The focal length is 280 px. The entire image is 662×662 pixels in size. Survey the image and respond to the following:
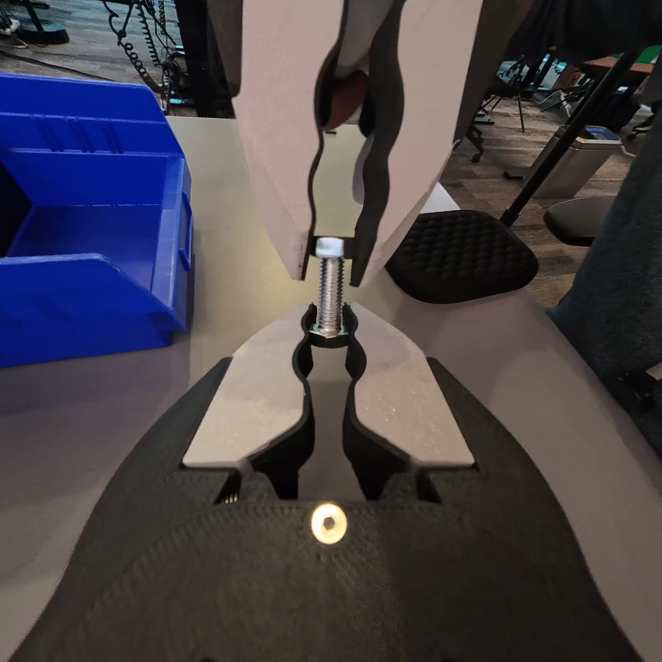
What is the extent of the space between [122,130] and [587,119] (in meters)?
0.75

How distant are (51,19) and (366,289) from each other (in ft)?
15.75

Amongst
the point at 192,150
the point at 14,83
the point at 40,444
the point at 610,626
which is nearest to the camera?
the point at 610,626

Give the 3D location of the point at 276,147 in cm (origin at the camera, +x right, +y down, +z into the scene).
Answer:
(-1.6, -5.5, 8.3)

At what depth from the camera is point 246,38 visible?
0.07 metres

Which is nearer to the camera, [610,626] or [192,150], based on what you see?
[610,626]

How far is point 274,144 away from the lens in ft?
0.27

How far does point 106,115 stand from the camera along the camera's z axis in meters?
0.24

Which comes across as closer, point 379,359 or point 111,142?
point 379,359

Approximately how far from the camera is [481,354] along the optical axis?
0.26 meters

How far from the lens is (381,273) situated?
297mm

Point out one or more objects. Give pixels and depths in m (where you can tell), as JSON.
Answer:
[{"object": "hex nut", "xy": [328, 333], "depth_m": 0.109}, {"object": "silver bolt", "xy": [330, 286], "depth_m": 0.106}, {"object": "blue bin", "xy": [89, 250]}, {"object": "black seat", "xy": [462, 254], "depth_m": 0.304}, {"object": "grey table", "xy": [107, 412], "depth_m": 0.184}]

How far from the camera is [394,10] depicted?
80 mm

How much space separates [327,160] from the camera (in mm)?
418

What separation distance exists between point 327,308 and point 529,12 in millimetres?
307

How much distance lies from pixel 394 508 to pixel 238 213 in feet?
1.11

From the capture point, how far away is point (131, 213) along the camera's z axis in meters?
0.29

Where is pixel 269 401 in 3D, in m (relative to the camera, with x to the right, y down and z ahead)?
(-0.017, 0.020, 0.077)
